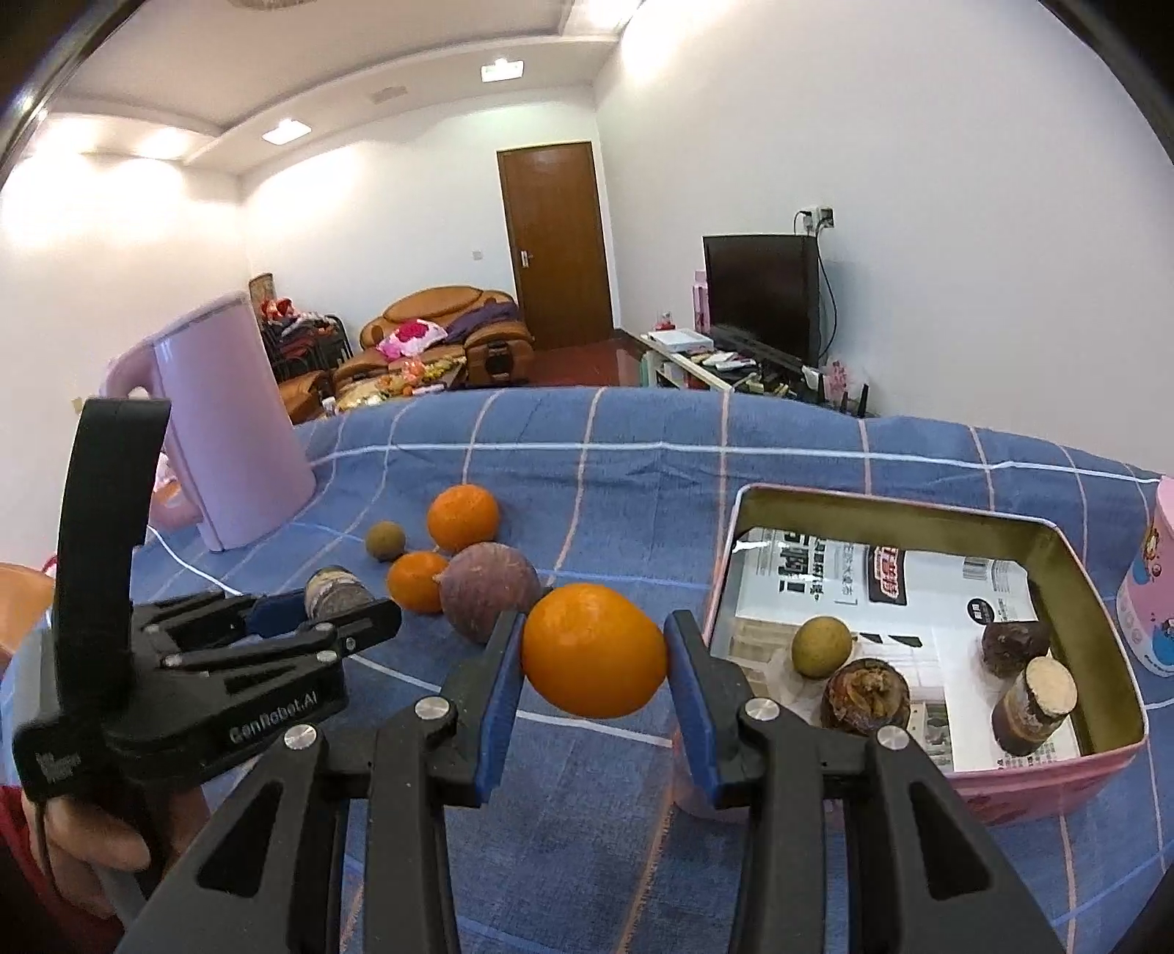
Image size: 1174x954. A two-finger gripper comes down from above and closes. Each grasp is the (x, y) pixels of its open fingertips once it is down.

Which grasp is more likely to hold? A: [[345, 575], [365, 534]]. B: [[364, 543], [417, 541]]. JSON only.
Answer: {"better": "B", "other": "misses"}

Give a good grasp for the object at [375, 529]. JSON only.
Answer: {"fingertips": [[368, 575], [399, 522]]}

